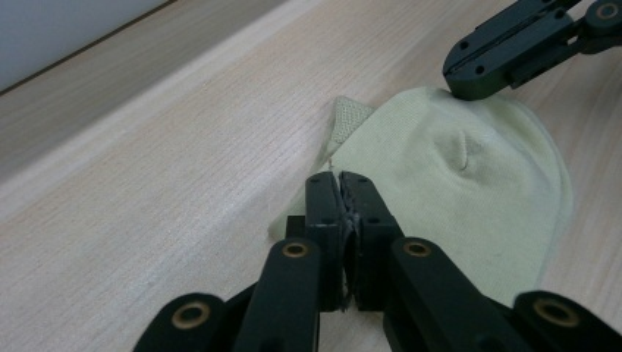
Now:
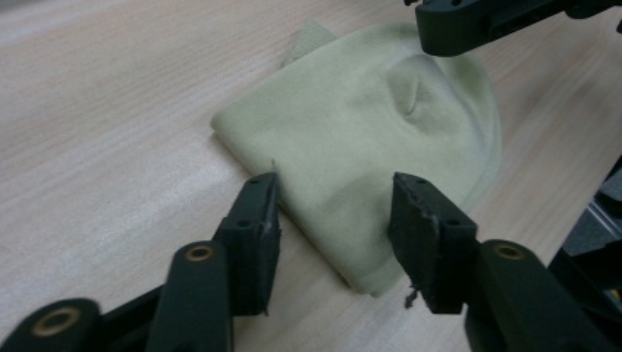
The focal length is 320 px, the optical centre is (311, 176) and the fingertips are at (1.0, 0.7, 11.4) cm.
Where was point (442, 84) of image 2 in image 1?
[489, 133]
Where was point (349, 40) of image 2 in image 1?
[384, 112]
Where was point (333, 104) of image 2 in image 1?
[384, 180]
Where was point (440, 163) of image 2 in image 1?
[513, 214]
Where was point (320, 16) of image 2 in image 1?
[348, 78]
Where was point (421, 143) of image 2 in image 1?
[486, 196]
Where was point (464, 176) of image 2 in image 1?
[540, 222]
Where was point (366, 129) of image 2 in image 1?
[423, 197]
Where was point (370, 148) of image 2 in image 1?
[434, 216]
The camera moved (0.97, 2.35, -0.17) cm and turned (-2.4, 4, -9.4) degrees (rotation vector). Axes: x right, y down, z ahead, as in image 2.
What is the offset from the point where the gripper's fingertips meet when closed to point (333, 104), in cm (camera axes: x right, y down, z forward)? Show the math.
Same point in image 1: (384, 180)
Lens distortion: small
Without the rotation = (384, 180) rotated by (2.4, -4, 9.4) degrees = (360, 177)
Disparity in y = 177 - 104 = 73 px
Pixels from centre = 177 - 176 = 1 px
Depth = (focal length · move down - pixels from centre · move ahead) / disparity = (320 · 2.35 - 1 · (-0.17)) / 73 = (752 - (-0.17)) / 73 = 752.17 / 73 = 10.3 cm
Right of the camera = (x - centre x) · depth / focal length = (333 - 311) · 10.3 / 320 = 0.7 cm
Down from the camera = (y - centre y) · depth / focal length = (104 - 176) · 10.3 / 320 = -2.3 cm
From the fingertips = (right, down, depth) - fingertips = (0.7, -2.3, 10.3) - (1.0, 0.7, 11.4) = (-0.3, -3.0, -1.1) cm
Between the fingers? no
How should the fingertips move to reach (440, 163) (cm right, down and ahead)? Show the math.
Same point in image 1: (513, 214)
Lens distortion: small
Without the rotation = (513, 214) rotated by (2.4, -4, 9.4) degrees = (475, 228)
Disparity in y = 228 - 163 = 65 px
Pixels from centre = 228 - 176 = 52 px
Depth = (focal length · move down - pixels from centre · move ahead) / disparity = (320 · 2.35 - 52 · (-0.17)) / 65 = (752 - (-8.84)) / 65 = 760.84 / 65 = 11.7 cm
Right of the camera = (x - centre x) · depth / focal length = (440 - 311) · 11.7 / 320 = 4.7 cm
Down from the camera = (y - centre y) · depth / focal length = (163 - 176) · 11.7 / 320 = -0.5 cm
From the fingertips = (right, down, depth) - fingertips = (4.7, -0.5, 11.7) - (1.0, 0.7, 11.4) = (3.7, -1.2, 0.3) cm
Between the fingers? maybe
